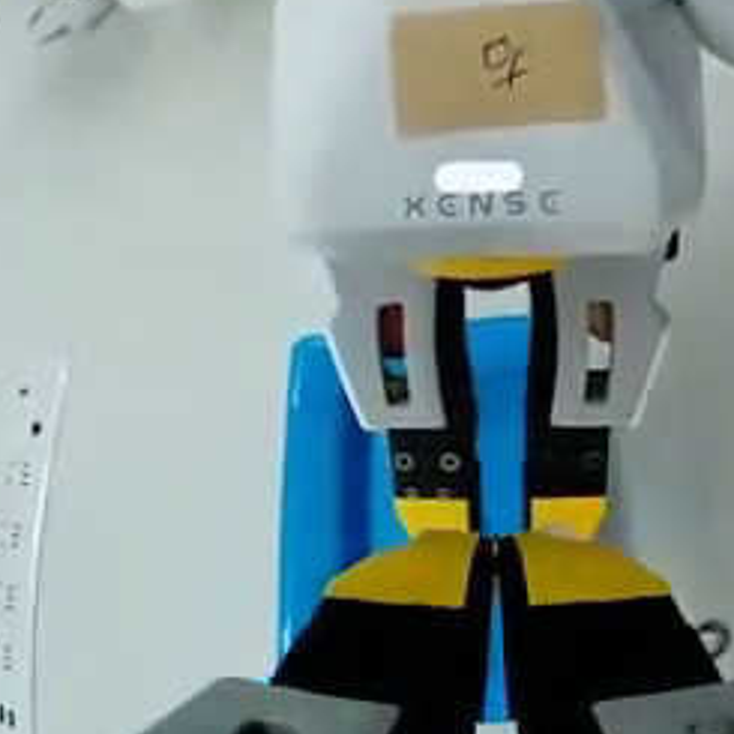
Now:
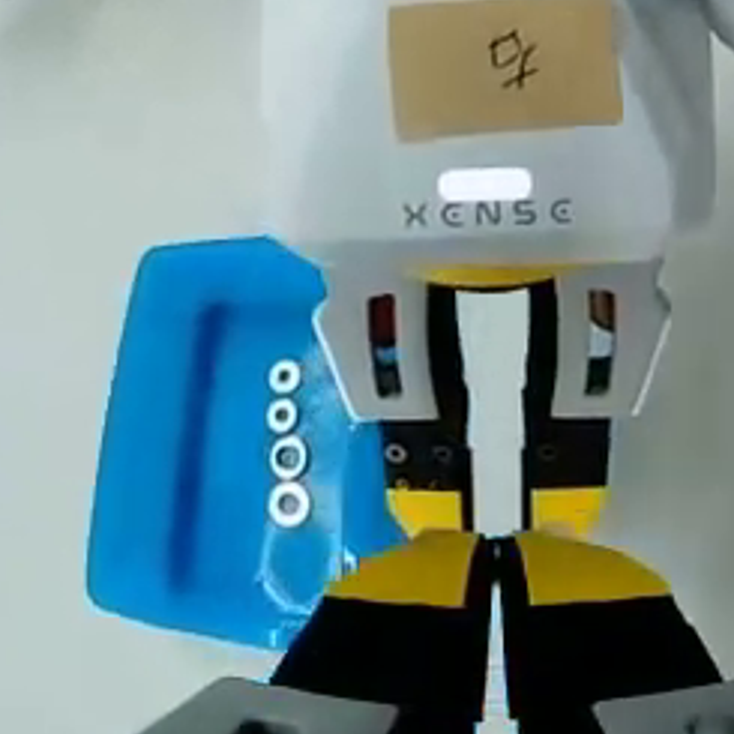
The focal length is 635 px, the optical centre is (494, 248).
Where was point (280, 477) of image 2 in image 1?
hidden
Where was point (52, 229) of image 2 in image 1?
[143, 300]
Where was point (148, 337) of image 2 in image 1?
[306, 422]
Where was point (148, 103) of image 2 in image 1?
[235, 165]
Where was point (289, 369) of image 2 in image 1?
hidden
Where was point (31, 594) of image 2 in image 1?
[169, 685]
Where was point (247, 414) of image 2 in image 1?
hidden
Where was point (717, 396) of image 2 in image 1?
out of view
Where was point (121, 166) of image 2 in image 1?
[216, 233]
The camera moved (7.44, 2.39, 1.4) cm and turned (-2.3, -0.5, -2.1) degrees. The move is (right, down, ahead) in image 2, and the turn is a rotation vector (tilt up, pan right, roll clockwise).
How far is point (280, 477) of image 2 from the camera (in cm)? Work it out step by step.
Same point in image 1: hidden, so can't triangulate
Depth by eye: about 26.0 cm
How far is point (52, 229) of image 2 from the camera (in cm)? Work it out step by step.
Same point in image 1: (143, 300)
Lens distortion: too large to triangulate
Depth by eye: about 35.4 cm
